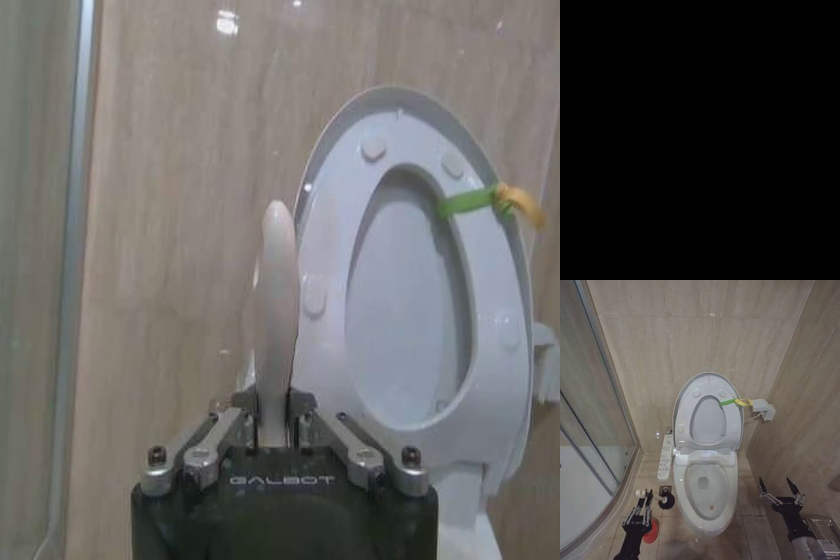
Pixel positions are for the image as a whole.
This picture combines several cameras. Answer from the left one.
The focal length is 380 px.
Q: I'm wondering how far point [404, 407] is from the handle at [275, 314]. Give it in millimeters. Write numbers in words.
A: Five hundred seventeen millimetres
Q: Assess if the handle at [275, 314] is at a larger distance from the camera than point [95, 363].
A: No
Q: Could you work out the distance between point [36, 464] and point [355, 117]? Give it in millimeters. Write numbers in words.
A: Eight hundred eighty millimetres
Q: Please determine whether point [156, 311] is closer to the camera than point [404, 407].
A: No
